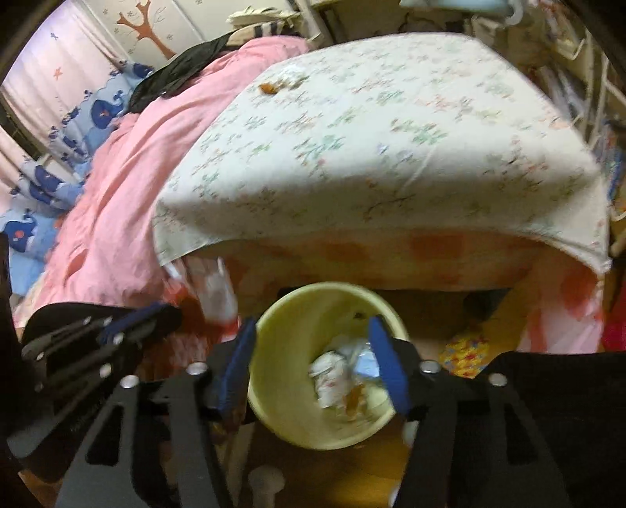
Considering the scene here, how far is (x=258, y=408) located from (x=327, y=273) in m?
0.222

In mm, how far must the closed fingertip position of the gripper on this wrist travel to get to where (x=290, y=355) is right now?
302

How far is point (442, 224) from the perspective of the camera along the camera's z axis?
0.175 meters

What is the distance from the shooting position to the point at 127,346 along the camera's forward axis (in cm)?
9.2

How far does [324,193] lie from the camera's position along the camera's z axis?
0.180 m

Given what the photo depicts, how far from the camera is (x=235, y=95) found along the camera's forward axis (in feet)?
1.305

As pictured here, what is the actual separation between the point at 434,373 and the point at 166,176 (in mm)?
390

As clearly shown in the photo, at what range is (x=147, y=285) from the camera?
259 millimetres

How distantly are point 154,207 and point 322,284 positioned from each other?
258mm

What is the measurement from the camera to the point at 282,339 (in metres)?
0.365

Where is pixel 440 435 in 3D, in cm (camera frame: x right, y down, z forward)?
(3.2, 4.3, 4.2)

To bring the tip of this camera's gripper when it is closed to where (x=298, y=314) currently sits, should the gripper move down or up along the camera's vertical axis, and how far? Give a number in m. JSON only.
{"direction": "down", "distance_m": 0.042}

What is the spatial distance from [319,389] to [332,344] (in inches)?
3.90

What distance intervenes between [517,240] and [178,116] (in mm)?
556

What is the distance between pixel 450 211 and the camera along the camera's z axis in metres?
0.160

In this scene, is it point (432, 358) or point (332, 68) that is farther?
point (432, 358)

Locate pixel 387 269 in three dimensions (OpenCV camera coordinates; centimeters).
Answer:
(9.7, 0.9, 30.5)

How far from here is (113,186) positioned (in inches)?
10.98

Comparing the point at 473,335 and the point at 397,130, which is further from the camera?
the point at 473,335

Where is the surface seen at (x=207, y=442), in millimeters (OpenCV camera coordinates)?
(-27, 47, 45)

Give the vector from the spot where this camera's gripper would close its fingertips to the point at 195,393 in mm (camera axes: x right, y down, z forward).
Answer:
(-39, 6, -66)

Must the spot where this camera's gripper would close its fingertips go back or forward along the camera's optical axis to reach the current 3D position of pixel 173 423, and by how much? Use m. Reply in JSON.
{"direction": "back", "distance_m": 0.081}

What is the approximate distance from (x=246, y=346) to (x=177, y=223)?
0.260 metres

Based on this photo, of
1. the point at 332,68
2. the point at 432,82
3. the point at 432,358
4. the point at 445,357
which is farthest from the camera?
the point at 432,358

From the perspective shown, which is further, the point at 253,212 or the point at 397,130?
the point at 253,212

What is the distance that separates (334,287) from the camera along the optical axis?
303 millimetres

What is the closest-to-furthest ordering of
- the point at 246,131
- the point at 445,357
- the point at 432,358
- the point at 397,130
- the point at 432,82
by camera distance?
the point at 397,130 < the point at 432,82 < the point at 246,131 < the point at 445,357 < the point at 432,358
